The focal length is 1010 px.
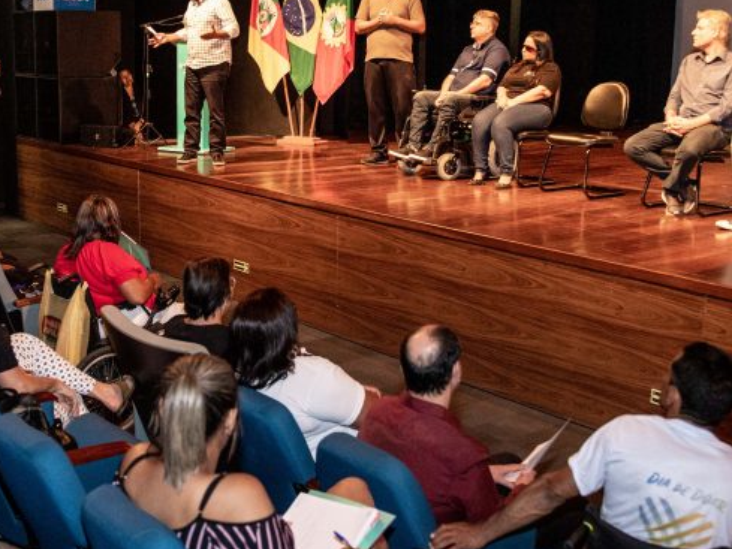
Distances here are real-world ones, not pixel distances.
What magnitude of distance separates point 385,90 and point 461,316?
3.31 meters

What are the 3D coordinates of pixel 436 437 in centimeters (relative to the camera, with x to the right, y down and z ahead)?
(17, 40, 250)

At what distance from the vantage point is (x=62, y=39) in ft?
27.5

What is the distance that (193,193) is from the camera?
22.1 ft

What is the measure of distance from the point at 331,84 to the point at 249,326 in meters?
6.03

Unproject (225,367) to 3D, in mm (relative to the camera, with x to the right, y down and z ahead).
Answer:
(-297, 194, 2117)

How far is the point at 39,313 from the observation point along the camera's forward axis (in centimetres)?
449

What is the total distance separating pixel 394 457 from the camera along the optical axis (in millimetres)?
2431

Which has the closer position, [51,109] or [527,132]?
[527,132]

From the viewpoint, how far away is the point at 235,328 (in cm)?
286

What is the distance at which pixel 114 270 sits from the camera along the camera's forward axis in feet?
13.2

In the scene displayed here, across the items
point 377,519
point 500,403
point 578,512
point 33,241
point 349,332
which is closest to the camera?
point 377,519

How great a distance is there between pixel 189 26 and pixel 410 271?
10.7 ft

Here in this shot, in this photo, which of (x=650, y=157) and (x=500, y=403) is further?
(x=650, y=157)

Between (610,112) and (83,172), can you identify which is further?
(83,172)

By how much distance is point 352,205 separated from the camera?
554cm

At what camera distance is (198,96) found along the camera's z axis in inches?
300

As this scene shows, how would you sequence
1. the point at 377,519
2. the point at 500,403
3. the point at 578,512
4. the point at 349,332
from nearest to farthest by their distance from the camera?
the point at 377,519 < the point at 578,512 < the point at 500,403 < the point at 349,332

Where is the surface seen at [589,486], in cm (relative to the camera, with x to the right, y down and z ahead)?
(49, 47, 232)

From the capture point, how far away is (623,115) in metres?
6.14

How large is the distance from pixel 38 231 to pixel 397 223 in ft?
14.8

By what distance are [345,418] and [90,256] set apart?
64.2 inches

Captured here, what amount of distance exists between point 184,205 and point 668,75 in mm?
5799
